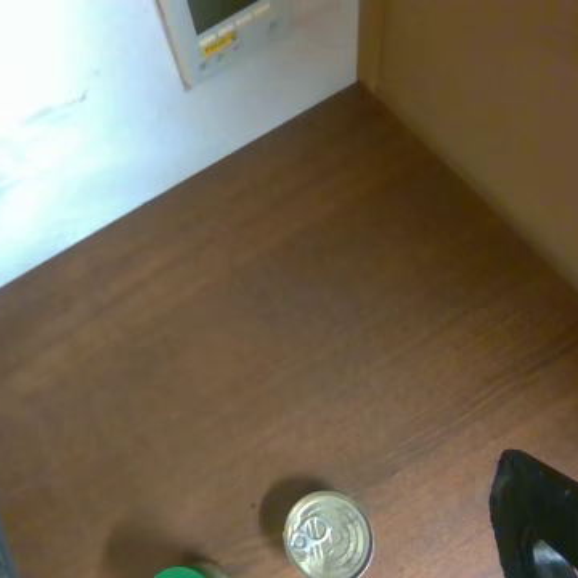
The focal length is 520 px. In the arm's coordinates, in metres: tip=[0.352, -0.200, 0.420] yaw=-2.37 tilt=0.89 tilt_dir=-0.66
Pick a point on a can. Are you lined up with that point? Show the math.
Can: at (329, 535)
Going straight down, the gripper lands at: (303, 528)
Error right in the image ≈ 0.023 m
Error up in the image ≈ -0.005 m
Image right, in the arm's axes = (cos(yaw), sin(yaw)) = (cos(-2.37), sin(-2.37)) = (-0.717, -0.697)
Image up, in the arm's axes = (-sin(yaw), cos(yaw)) = (0.697, -0.717)
Move = error right * image right + error up * image up = 0.023 * (-0.717, -0.697) + (-0.005) * (0.697, -0.717) = (-0.020, -0.012) m
New position = tip + move = (0.352, -0.200) + (-0.020, -0.012) = (0.332, -0.212) m
Length of the move = sqrt((-0.020)^2 + (-0.012)^2) = 0.023 m
Lined up (within 0.02 m)? 0.023 >= 0.02, so no
